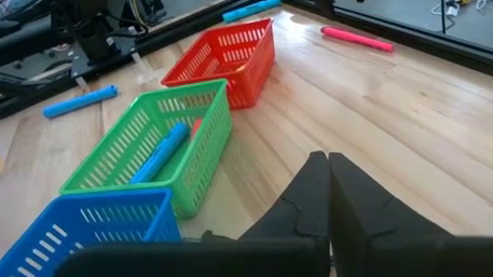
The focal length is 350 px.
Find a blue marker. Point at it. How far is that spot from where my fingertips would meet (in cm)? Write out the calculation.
Where the fingertips would meet: pixel (327, 168), depth ≈ 10.9 cm
Blue marker: pixel (60, 108), depth ≈ 55.7 cm
Forward = object depth - fingertip depth = 55.7 - 10.9 = 44.8 cm
Right of the fingertips ≈ -38.4 cm
Down from the fingertips ≈ -1.9 cm
Straight-line distance = √(forward² + right² + down²) = √(44.8² + (-38.4)² + (-1.9)²) = 59.0 cm
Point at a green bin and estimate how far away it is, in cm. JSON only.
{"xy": [165, 107], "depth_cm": 40.8}
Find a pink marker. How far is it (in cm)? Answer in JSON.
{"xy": [331, 31], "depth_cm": 52.9}
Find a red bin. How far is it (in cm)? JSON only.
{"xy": [230, 54], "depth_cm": 53.5}
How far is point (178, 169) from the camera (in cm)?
27.5
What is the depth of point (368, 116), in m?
0.356
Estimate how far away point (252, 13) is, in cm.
72.1
